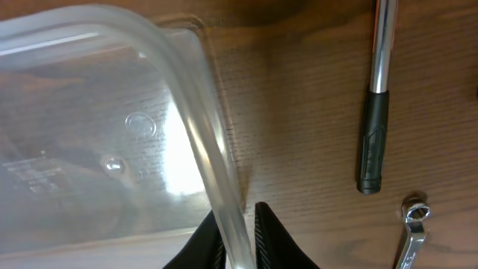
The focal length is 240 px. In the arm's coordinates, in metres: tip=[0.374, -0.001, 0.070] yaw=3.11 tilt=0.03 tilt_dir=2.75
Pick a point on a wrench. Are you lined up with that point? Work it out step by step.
Wrench: pixel (415, 209)
Going straight down, the gripper lands at: (234, 133)
Gap right in the picture ≈ 0.147 m
Gap up in the picture ≈ -0.067 m
Picture right, in the arm's axes = (cos(yaw), sin(yaw)) = (cos(3.11), sin(3.11)) = (-1.000, 0.032)
Picture up, in the arm's axes = (-sin(yaw), cos(yaw)) = (-0.032, -1.000)
Move = gap right * picture right + gap up * picture up = 0.147 * (-1.000, 0.032) + (-0.067) * (-0.032, -1.000) = (-0.145, 0.072) m
Target = tip + move = (0.374, -0.001) + (-0.145, 0.072) = (0.229, 0.071) m
Distance to move = sqrt((-0.145)^2 + 0.072^2) = 0.162 m
Lined up (within 0.02 m)? 0.162 >= 0.02, so no
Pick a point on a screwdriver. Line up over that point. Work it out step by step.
Screwdriver: pixel (374, 120)
Going straight down, the gripper lands at: (234, 133)
Gap right in the picture ≈ 0.090 m
Gap up in the picture ≈ 0.014 m
Picture right, in the arm's axes = (cos(yaw), sin(yaw)) = (cos(3.11), sin(3.11)) = (-1.000, 0.032)
Picture up, in the arm's axes = (-sin(yaw), cos(yaw)) = (-0.032, -1.000)
Move = gap right * picture right + gap up * picture up = 0.090 * (-1.000, 0.032) + 0.014 * (-0.032, -1.000) = (-0.090, -0.011) m
Target = tip + move = (0.374, -0.001) + (-0.090, -0.011) = (0.284, -0.012) m
Distance to move = sqrt((-0.090)^2 + (-0.011)^2) = 0.091 m
Lined up already (within 0.02 m)? 0.091 >= 0.02, so no
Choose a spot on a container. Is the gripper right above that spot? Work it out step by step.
Container: pixel (118, 170)
Going straight down, the gripper lands at: (234, 133)
Gap right in the picture ≈ -0.087 m
Gap up in the picture ≈ -0.031 m
Picture right, in the arm's axes = (cos(yaw), sin(yaw)) = (cos(3.11), sin(3.11)) = (-1.000, 0.032)
Picture up, in the arm's axes = (-sin(yaw), cos(yaw)) = (-0.032, -1.000)
Move = gap right * picture right + gap up * picture up = -0.087 * (-1.000, 0.032) + (-0.031) * (-0.032, -1.000) = (0.088, 0.028) m
Target = tip + move = (0.374, -0.001) + (0.088, 0.028) = (0.462, 0.027) m
Distance to move = sqrt(0.088^2 + 0.028^2) = 0.092 m
Lined up (within 0.02 m)? 0.092 >= 0.02, so no
